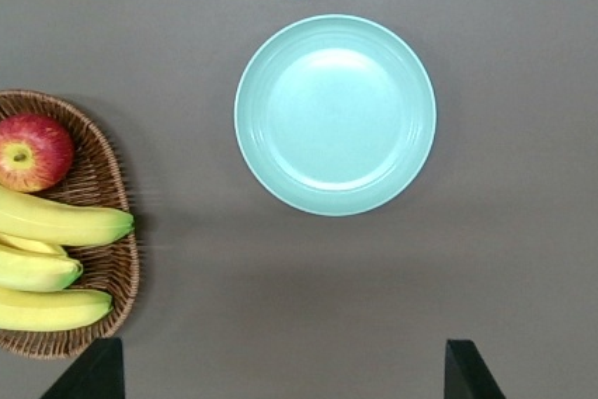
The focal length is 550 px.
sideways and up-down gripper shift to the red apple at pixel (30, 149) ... Left by 0.25 m, up by 0.03 m
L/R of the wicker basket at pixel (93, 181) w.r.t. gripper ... Left
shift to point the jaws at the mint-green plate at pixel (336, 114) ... Right by 0.03 m, up by 0.06 m
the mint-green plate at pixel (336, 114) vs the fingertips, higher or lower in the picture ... Higher
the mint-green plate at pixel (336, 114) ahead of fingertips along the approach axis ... 0.40 m
